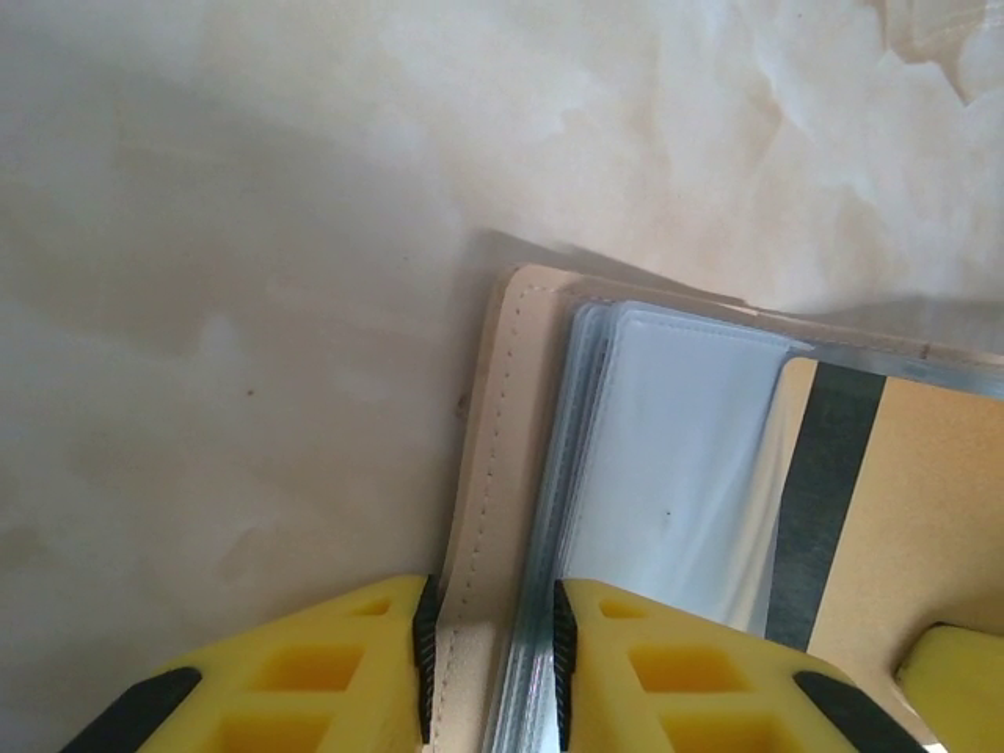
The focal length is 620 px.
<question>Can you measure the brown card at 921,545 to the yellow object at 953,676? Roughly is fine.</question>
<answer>around 2 cm</answer>
